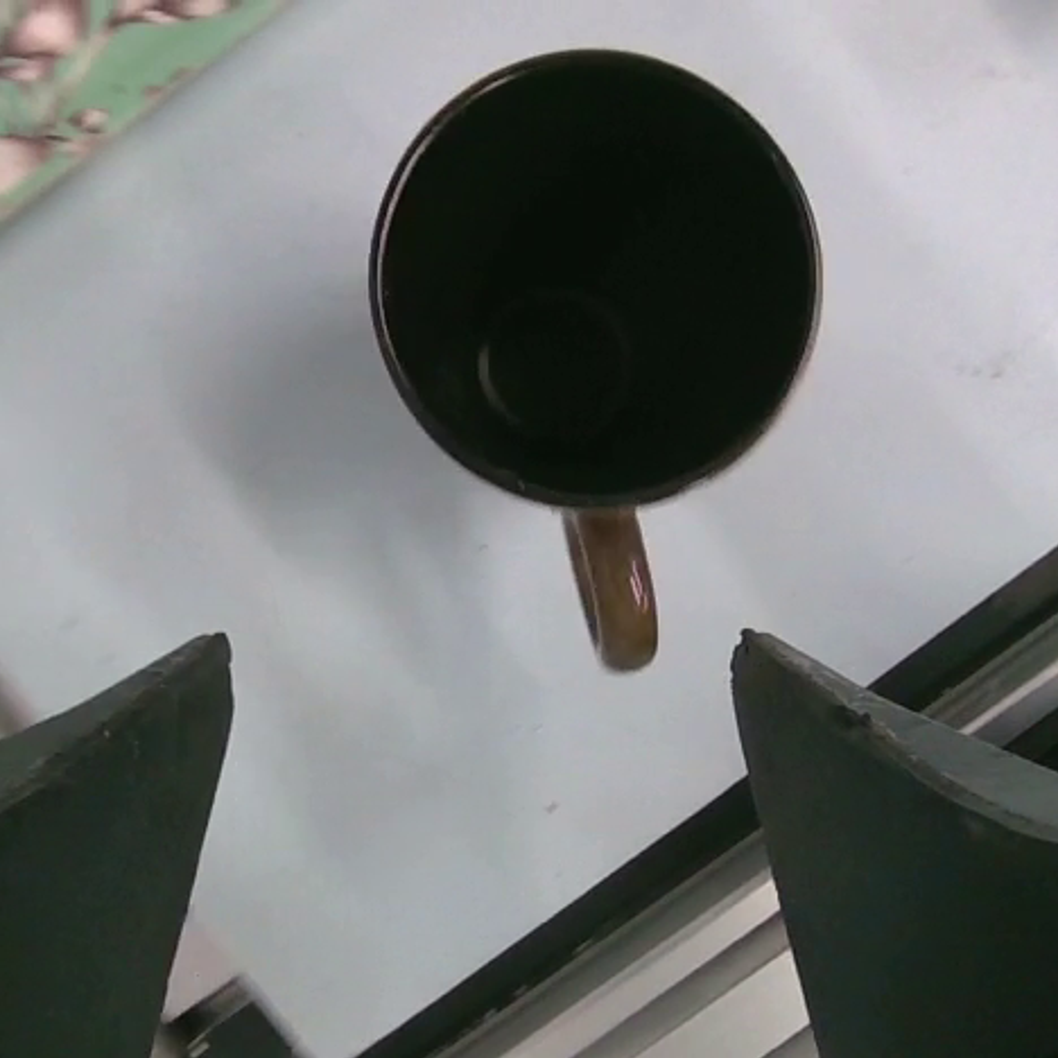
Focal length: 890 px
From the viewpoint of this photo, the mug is 8 in away.
